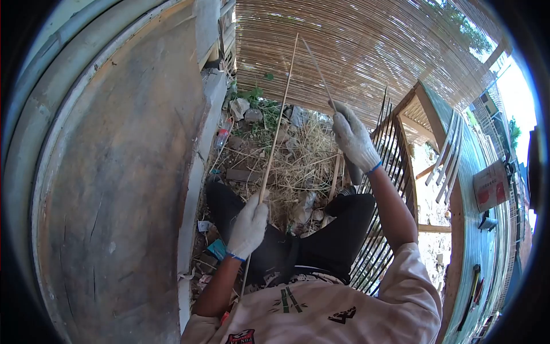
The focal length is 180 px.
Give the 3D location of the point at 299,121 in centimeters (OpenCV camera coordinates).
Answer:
(20.4, -36.2, 127.7)

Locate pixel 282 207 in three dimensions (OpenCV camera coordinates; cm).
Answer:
(5.5, 21.9, 100.7)

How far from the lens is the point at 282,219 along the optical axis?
39.18 inches

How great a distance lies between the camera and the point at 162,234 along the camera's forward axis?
471 millimetres

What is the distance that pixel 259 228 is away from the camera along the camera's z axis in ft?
1.13

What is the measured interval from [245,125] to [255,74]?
14.26 inches

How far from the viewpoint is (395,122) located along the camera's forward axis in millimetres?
729

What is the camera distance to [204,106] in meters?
0.84

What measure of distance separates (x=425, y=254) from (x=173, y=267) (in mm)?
1966

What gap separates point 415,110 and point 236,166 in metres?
1.10

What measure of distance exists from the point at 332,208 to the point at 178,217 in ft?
2.70

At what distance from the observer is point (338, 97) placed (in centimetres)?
110.8

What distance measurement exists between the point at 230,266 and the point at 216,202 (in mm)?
676

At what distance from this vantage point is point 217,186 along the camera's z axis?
973 mm

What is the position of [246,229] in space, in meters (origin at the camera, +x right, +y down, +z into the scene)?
(-0.052, 0.120, 0.339)

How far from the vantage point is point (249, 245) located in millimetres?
330

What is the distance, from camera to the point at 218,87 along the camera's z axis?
96.2 cm
